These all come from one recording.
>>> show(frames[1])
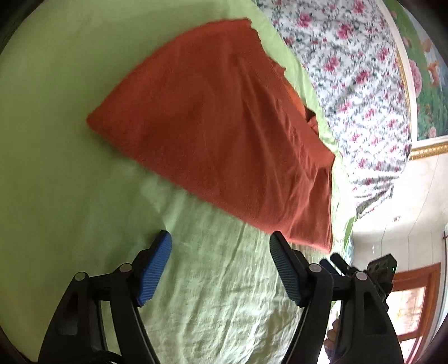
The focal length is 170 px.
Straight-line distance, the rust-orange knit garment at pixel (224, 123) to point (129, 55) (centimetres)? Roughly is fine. approximately 12 cm
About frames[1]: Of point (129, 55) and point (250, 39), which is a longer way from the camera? point (250, 39)
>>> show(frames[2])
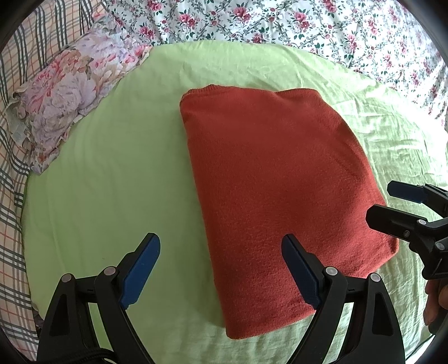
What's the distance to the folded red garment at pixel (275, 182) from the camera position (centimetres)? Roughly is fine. approximately 16 cm
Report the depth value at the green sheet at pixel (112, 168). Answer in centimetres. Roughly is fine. approximately 24 cm
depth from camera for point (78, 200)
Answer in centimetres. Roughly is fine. approximately 22 cm
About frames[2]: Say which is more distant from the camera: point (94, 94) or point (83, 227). point (94, 94)
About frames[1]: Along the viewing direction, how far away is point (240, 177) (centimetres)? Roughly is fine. approximately 18 cm
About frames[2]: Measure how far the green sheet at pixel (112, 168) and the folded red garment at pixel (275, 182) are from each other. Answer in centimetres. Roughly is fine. approximately 24 cm
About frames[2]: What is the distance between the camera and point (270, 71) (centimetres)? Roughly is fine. approximately 29 cm
